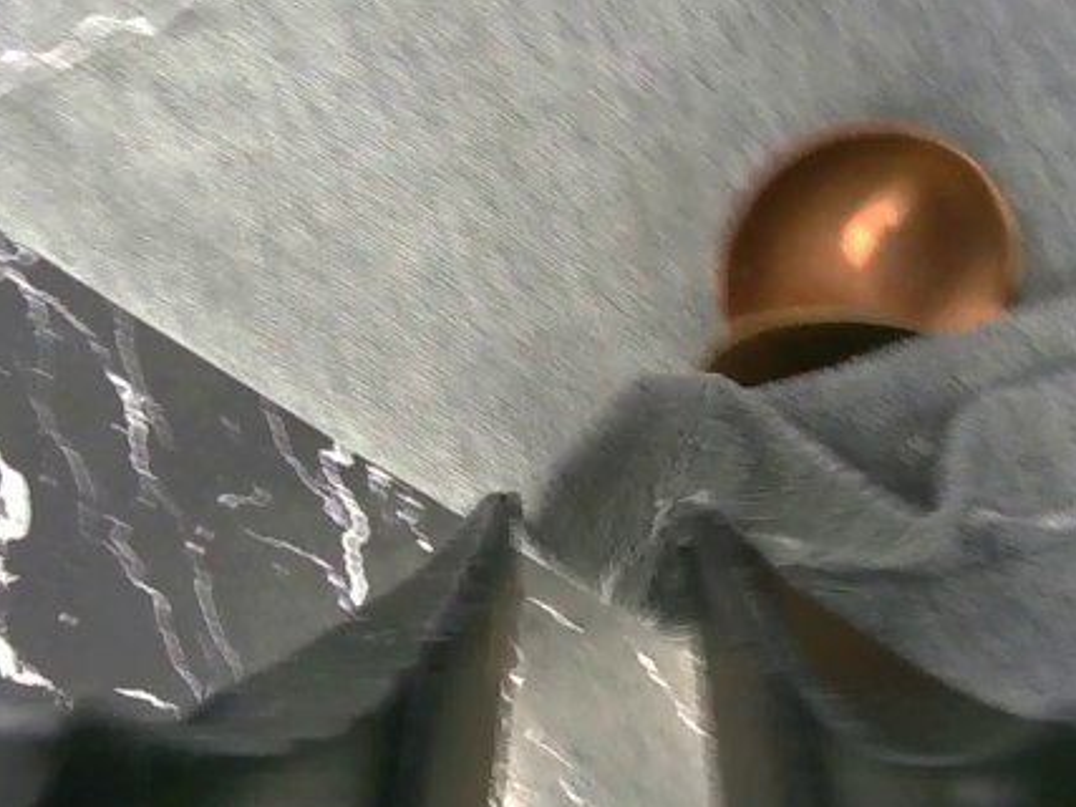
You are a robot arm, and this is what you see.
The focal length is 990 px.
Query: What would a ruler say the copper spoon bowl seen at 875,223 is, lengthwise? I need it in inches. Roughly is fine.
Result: 2
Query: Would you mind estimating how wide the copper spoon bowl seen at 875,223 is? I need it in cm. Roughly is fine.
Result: 3
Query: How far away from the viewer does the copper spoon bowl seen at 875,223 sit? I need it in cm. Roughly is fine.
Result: 16
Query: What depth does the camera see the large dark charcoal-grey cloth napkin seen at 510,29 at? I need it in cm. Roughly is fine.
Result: 20
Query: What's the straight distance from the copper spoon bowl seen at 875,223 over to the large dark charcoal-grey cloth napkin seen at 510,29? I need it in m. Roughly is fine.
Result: 0.09
